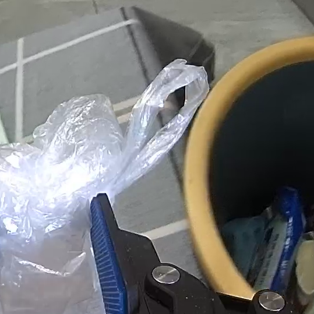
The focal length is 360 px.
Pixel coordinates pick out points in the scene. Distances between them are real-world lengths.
What's the as-the-crow-flies distance from the spot at column 142, row 62 to the spot at column 269, row 35?
43.7 cm

Given the spot at column 269, row 35 and the spot at column 310, row 61, return the one closer to the camera.
the spot at column 310, row 61

I need to know which is nearer the camera, the spot at column 142, row 62 or the spot at column 279, row 16.
the spot at column 142, row 62

